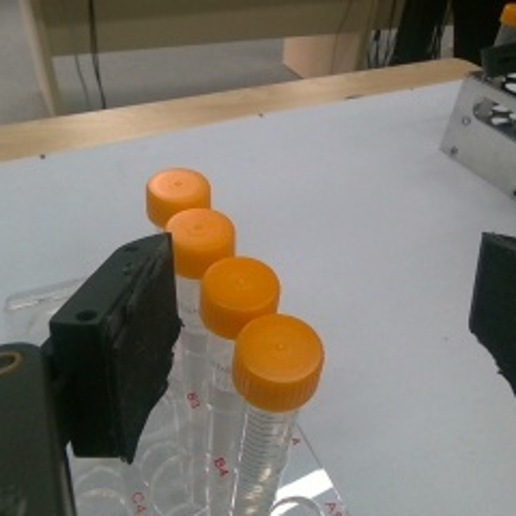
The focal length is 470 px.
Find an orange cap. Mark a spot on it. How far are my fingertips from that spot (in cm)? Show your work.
Where the fingertips would meet: pixel (318, 266), depth ≈ 11.2 cm
Orange cap: pixel (278, 355), depth ≈ 10.6 cm
Ahead = object depth − fingertip depth = 10.6 − 11.2 = -0.6 cm
Right of the fingertips ≈ -0.9 cm
Down from the fingertips ≈ 2.0 cm
Total distance = √(ahead² + right² + down²) = √((-0.6)² + (-0.9)² + 2.0²) = 2.3 cm
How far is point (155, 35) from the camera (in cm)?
144.2
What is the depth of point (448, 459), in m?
0.218
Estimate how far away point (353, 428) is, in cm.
22.5
